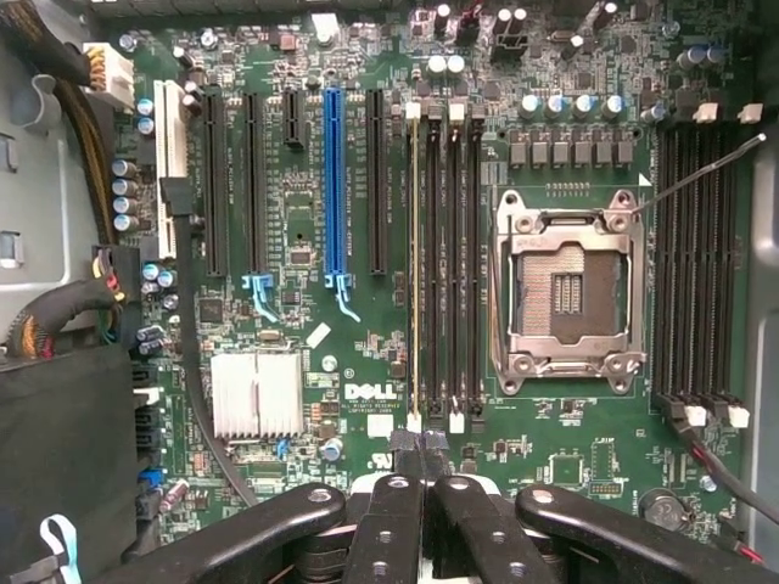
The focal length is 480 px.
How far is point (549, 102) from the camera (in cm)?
23.2
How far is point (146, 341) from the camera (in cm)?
24.5
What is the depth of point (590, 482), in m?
0.25
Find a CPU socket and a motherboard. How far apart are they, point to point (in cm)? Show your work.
CPU socket: at (566, 267), depth ≈ 24.1 cm
Motherboard: at (431, 250), depth ≈ 24.4 cm
Gap across the image ≈ 6.9 cm
Depth gap = 24.4 − 24.1 = 0.3 cm
Straight-line distance = √(gap across the image² + depth gap²) = √(6.9² + 0.3²) = 6.9 cm
